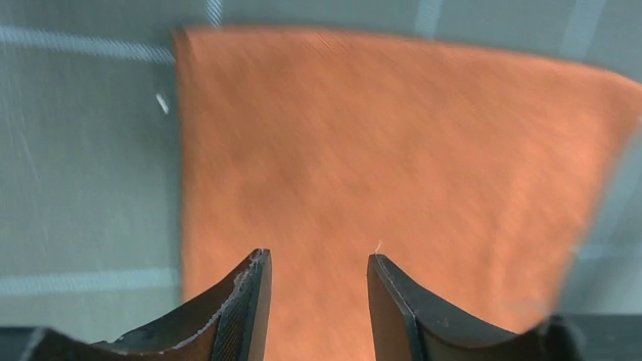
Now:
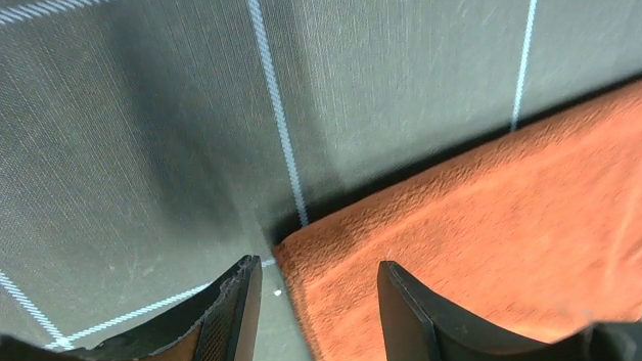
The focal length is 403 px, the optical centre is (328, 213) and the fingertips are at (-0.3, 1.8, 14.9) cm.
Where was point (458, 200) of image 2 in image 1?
[362, 85]
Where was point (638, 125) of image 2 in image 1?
[526, 96]
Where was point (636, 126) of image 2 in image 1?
[524, 96]
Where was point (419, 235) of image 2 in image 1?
[322, 110]
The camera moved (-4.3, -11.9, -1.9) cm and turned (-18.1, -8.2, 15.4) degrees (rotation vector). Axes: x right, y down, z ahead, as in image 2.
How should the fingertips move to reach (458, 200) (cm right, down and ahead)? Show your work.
Match in image 1: (362, 85)
Lens distortion: small
Without the rotation = (362, 85) rotated by (18.1, 8.2, -15.4) degrees = (370, -94)
Parallax in y = -94 - 200 = -294 px
Pixels from centre = -94 - 213 = -307 px
Depth = (focal length · move down - pixels from centre · move ahead) / parallax = (403 · (-11.9) - (-307) · (-1.9)) / (-294) = (-4795.7 - 583.3) / (-294) = -5379 / (-294) = 18.3 cm
Right of the camera = (x - centre x) · depth / focal length = (458 - 328) · 18.3 / 403 = 5.9 cm
Down from the camera = (y - centre y) · depth / focal length = (200 - 213) · 18.3 / 403 = -0.6 cm
From the fingertips = (right, down, depth) - fingertips = (5.9, -0.6, 18.3) - (-0.3, 1.8, 14.9) = (6.2, -2.4, 3.4) cm
Between the fingers? no
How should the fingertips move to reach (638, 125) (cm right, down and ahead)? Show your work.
Match in image 1: (526, 96)
Lens distortion: small
Without the rotation = (526, 96) rotated by (18.1, 8.2, -15.4) degrees = (582, -158)
Parallax in y = -158 - 125 = -283 px
Pixels from centre = -158 - 213 = -371 px
Depth = (focal length · move down - pixels from centre · move ahead) / parallax = (403 · (-11.9) - (-371) · (-1.9)) / (-283) = (-4795.7 - 704.9) / (-283) = -5500.6 / (-283) = 19.4 cm
Right of the camera ≈ 15.2 cm
Down from the camera ≈ -4.3 cm
From the fingertips = (right, down, depth) - fingertips = (15.2, -4.3, 19.4) - (-0.3, 1.8, 14.9) = (15.5, -6.1, 4.5) cm
Between the fingers? no
